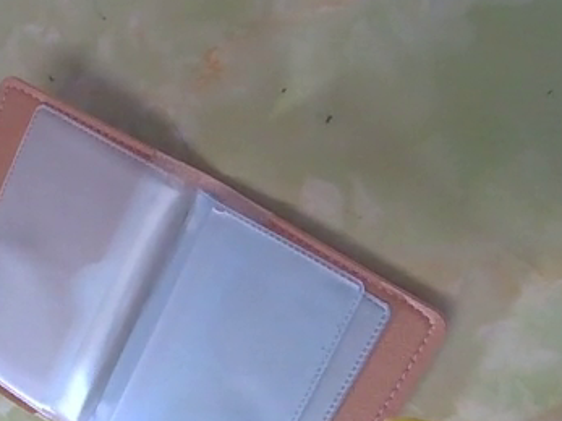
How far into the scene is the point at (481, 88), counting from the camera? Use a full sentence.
Relative to the camera, the point at (481, 88) sits at a depth of 174 millimeters.
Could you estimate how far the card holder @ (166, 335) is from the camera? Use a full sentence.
The camera sees the card holder @ (166, 335) at a depth of 200 millimeters.
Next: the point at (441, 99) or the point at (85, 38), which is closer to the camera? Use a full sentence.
When the point at (441, 99) and the point at (85, 38) are compared by distance to the camera, the closer is the point at (441, 99).
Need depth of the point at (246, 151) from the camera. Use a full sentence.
The point at (246, 151) has a depth from the camera of 198 millimeters.
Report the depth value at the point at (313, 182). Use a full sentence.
The range from the camera to the point at (313, 182) is 190 millimeters.
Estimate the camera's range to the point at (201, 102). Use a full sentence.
In this image, the depth of the point at (201, 102) is roughly 203 millimeters.
